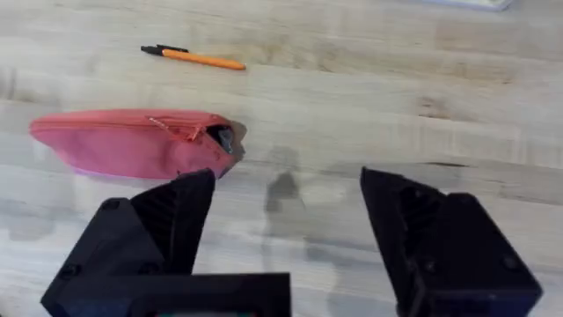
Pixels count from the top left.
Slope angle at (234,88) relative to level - 0 deg
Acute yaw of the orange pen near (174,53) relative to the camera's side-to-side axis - 12 deg
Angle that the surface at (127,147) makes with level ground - 46 deg
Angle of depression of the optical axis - 84 deg
